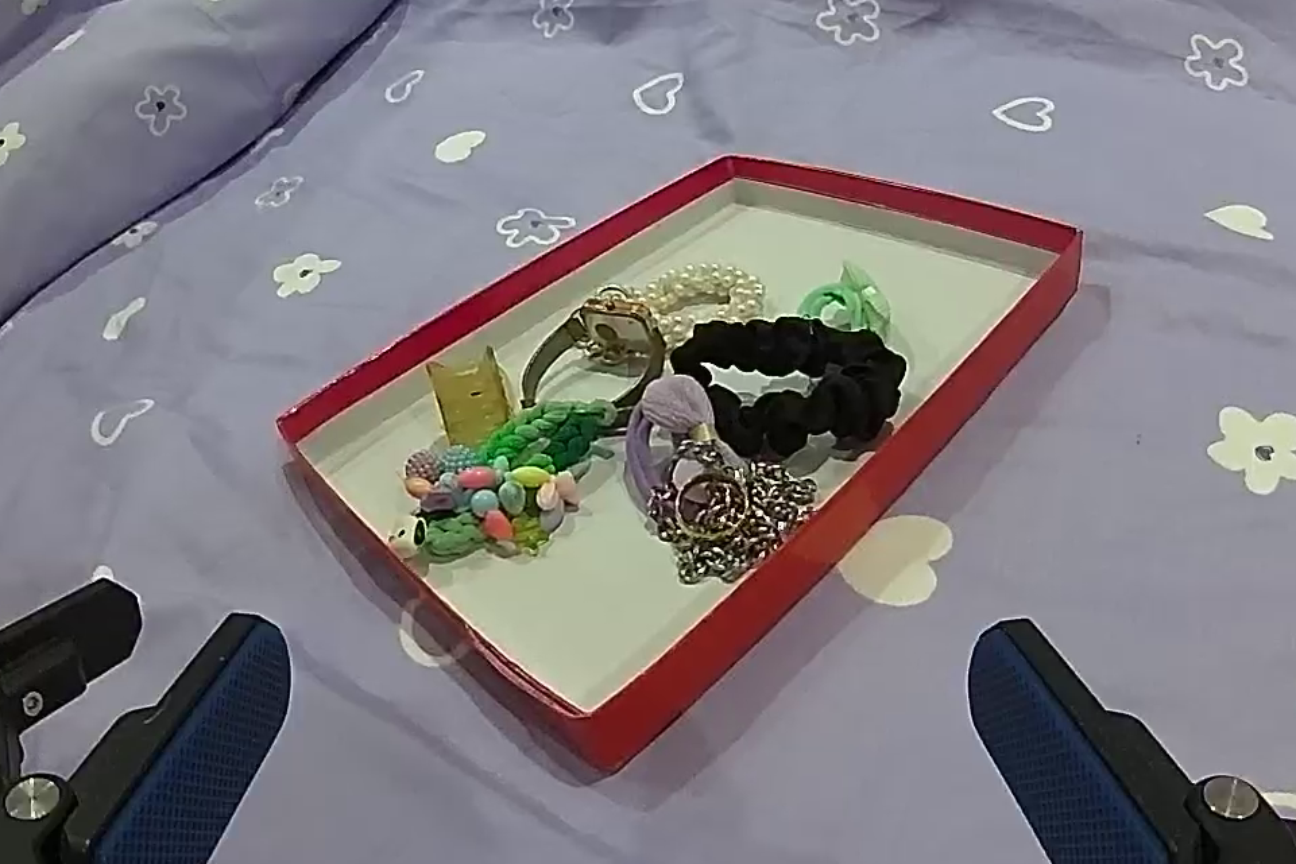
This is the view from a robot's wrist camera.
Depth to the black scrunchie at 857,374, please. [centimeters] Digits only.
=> 28.1
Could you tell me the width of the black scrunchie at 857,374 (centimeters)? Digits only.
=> 7.0
